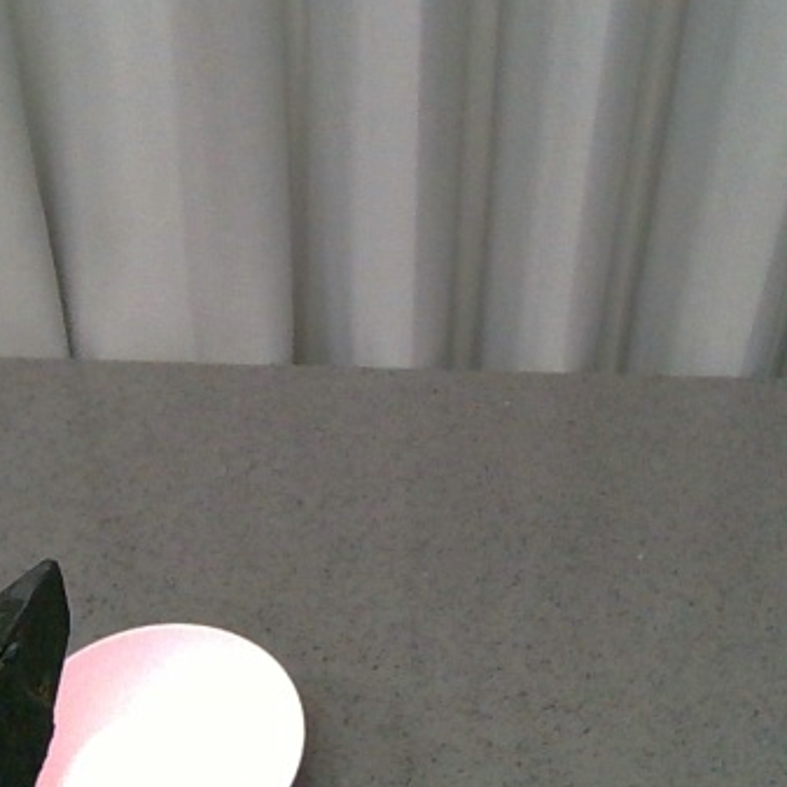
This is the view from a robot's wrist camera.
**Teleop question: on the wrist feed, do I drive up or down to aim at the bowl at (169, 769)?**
Down.

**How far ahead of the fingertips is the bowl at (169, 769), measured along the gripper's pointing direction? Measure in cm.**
About 18.9 centimeters.

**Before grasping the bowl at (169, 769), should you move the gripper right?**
No.

